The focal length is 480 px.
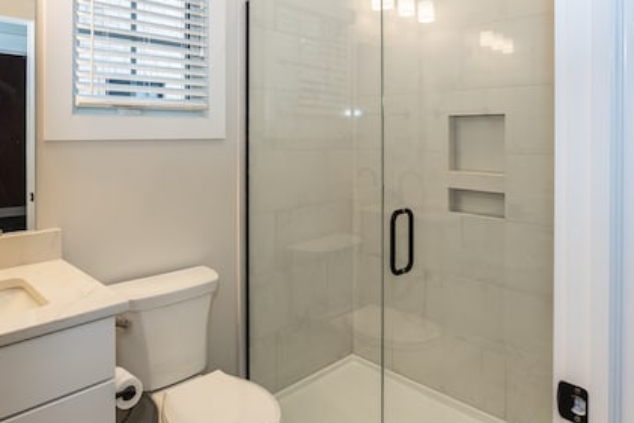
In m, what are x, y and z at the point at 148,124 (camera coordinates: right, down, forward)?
(-0.67, -0.35, 1.81)

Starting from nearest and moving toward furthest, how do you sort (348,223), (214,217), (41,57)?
(41,57) → (214,217) → (348,223)

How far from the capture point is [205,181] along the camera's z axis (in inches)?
81.0

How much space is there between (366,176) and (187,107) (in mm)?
987

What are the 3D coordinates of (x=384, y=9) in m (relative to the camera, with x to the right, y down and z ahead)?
(0.31, -0.94, 2.20)

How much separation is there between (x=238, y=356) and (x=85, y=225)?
39.4 inches

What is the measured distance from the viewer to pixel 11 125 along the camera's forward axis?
1.46m

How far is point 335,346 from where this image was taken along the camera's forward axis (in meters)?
2.52

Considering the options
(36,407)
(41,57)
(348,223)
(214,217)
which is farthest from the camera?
(348,223)

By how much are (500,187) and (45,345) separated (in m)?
1.79

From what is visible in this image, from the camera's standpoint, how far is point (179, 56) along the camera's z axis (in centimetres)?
189

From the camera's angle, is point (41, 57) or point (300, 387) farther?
point (300, 387)

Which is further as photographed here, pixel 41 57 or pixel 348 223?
pixel 348 223

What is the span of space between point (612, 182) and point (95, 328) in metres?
1.18

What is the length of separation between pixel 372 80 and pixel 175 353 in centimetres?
150

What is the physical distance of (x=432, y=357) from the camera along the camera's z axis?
239 centimetres

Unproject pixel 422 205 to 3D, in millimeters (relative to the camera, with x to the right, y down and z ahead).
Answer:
(491, -35, 2315)

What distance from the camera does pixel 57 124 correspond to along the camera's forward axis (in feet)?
5.11

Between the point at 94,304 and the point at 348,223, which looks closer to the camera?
the point at 94,304

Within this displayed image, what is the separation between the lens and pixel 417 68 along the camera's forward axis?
7.33 feet

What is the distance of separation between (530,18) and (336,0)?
2.82 feet

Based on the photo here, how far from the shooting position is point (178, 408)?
1.60 meters

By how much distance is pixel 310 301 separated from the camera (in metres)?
2.45
